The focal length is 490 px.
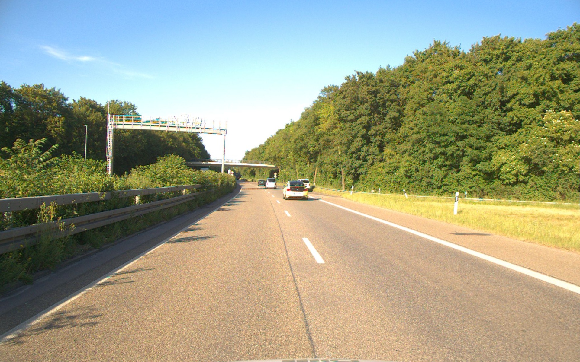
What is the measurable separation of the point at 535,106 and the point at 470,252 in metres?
36.7

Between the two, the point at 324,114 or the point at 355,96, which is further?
the point at 324,114

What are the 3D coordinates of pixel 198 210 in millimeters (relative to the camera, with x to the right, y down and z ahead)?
(-4827, 1550, 24454)

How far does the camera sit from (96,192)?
1156 cm

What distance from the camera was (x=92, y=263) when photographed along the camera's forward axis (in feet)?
28.6

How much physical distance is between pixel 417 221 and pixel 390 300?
13.5m

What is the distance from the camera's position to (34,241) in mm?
7488

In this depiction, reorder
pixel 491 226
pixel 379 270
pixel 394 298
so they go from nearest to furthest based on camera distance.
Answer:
pixel 394 298, pixel 379 270, pixel 491 226

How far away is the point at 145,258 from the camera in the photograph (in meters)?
9.37

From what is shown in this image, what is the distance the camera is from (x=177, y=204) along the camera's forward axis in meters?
19.8

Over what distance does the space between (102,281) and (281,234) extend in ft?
23.8

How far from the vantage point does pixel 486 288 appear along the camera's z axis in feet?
23.4

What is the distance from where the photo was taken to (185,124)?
70.2m

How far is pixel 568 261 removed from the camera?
32.3 ft

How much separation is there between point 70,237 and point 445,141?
135ft

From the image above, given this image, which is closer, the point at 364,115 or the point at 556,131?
the point at 556,131

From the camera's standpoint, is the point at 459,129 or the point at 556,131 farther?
the point at 459,129

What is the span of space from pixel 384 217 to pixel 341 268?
42.6 ft

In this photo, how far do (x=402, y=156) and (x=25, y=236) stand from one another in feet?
169

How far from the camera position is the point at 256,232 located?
1437cm

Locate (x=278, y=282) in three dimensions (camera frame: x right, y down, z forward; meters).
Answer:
(-0.25, 1.51, 7.37)

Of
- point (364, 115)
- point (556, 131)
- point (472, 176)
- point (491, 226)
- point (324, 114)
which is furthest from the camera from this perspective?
point (324, 114)

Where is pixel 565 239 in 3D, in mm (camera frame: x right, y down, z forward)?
(6950, 1519, 12545)
